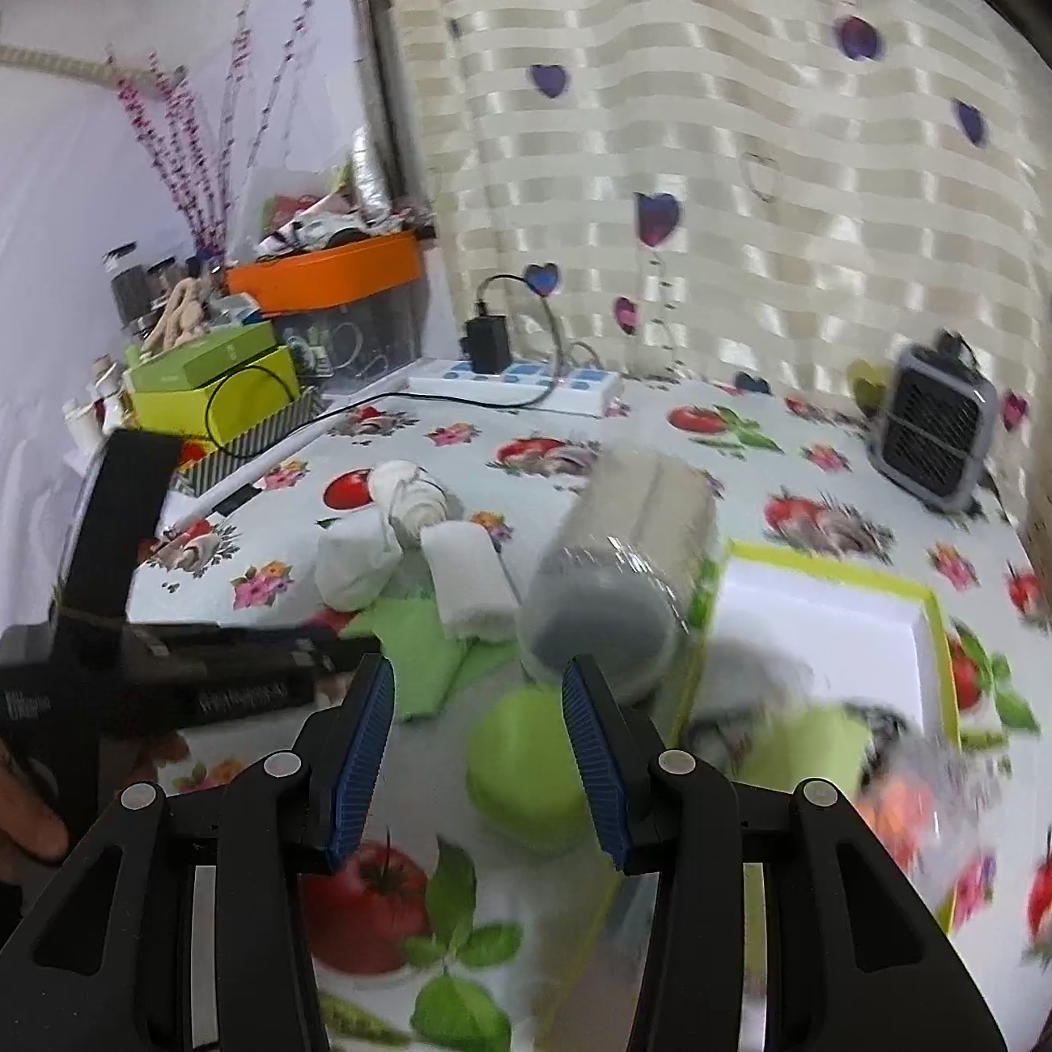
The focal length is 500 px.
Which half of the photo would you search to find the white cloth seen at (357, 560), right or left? Left
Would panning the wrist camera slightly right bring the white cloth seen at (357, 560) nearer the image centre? No
